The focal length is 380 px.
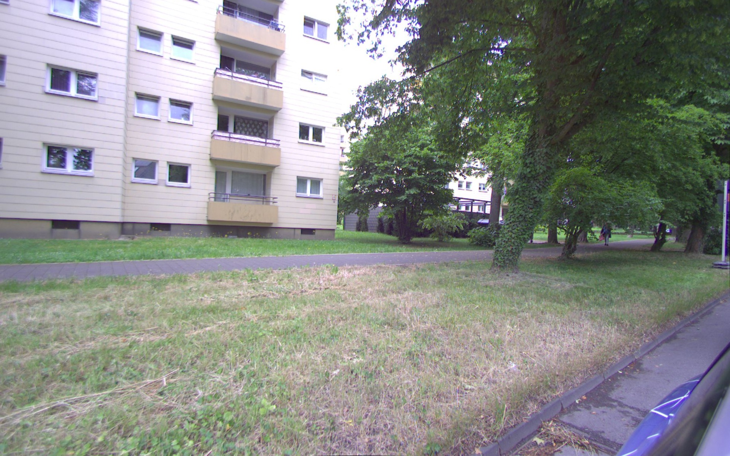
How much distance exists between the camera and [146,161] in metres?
15.9

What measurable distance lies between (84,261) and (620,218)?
13385 millimetres

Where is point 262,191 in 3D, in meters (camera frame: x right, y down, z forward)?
(-5.46, -1.74, 21.09)

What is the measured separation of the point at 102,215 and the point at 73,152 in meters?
5.02

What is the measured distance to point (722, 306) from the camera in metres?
7.56

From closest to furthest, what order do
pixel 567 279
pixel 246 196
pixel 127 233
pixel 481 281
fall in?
pixel 481 281 → pixel 567 279 → pixel 127 233 → pixel 246 196

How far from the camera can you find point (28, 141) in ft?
42.0

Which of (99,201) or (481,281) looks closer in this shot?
(481,281)

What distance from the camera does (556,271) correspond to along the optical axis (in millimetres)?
9290

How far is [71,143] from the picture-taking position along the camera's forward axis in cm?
1338

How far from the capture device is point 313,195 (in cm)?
1946

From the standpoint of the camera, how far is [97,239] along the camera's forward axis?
13014 mm

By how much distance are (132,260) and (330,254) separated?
5.36 metres

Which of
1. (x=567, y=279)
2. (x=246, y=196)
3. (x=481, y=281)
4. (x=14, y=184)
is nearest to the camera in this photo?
(x=481, y=281)

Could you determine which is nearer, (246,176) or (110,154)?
(110,154)

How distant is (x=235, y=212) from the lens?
1686 centimetres

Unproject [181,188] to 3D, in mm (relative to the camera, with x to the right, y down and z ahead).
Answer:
(-7783, -1490, 16487)

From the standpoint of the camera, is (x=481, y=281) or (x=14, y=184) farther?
(x=14, y=184)

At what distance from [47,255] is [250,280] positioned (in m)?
5.52

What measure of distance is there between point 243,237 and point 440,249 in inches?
337

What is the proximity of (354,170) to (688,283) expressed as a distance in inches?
498

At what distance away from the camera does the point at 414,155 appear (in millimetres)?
16957

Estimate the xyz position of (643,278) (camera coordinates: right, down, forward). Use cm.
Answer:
(683, 127, 912)
